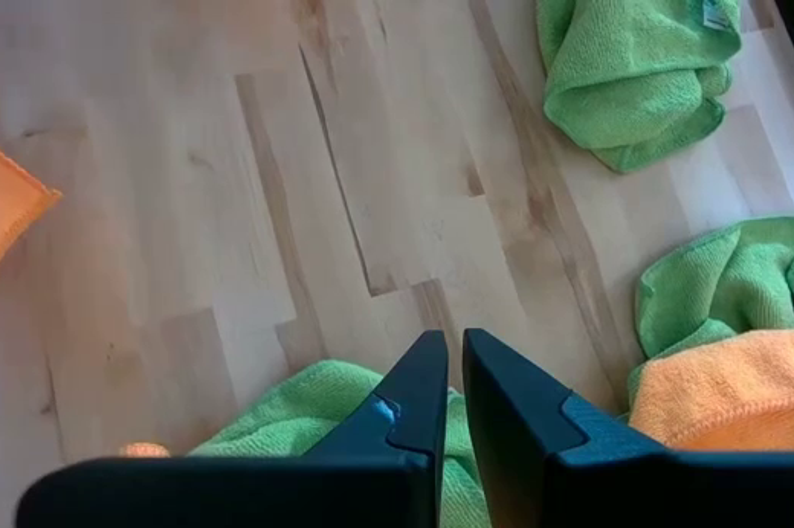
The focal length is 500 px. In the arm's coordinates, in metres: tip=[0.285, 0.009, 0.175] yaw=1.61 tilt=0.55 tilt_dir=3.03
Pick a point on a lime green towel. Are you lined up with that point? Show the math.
Lime green towel: at (744, 281)
Spot straight below the gripper: (407, 362)
Error right in the image ≈ 0.212 m
Error up in the image ≈ 0.049 m
Image right, in the arm's axes = (cos(yaw), sin(yaw)) = (cos(1.61), sin(1.61)) = (-0.039, 0.999)
Image up, in the arm's axes = (-sin(yaw), cos(yaw)) = (-0.999, -0.039)
Move = error right × image right + error up × image up = 0.212 × (-0.039, 0.999) + 0.049 × (-0.999, -0.039) = (-0.057, 0.210) m
New position = tip + move = (0.285, 0.009) + (-0.057, 0.210) = (0.228, 0.219) m
Distance to move = √((-0.057)² + 0.210²) = 0.218 m
Lined up (within 0.02 m)? 0.218 ≥ 0.02, so no
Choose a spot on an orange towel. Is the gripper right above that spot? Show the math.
Orange towel: at (774, 389)
Spot straight below the gripper: (407, 362)
Error right in the image ≈ 0.183 m
Error up in the image ≈ -0.015 m
Image right, in the arm's axes = (cos(yaw), sin(yaw)) = (cos(1.61), sin(1.61)) = (-0.039, 0.999)
Image up, in the arm's axes = (-sin(yaw), cos(yaw)) = (-0.999, -0.039)
Move = error right × image right + error up × image up = 0.183 × (-0.039, 0.999) + (-0.015) × (-0.999, -0.039) = (0.008, 0.183) m
New position = tip + move = (0.285, 0.009) + (0.008, 0.183) = (0.293, 0.192) m
Distance to move = √(0.008² + 0.183²) = 0.183 m
Lined up (within 0.02 m)? 0.183 ≥ 0.02, so no
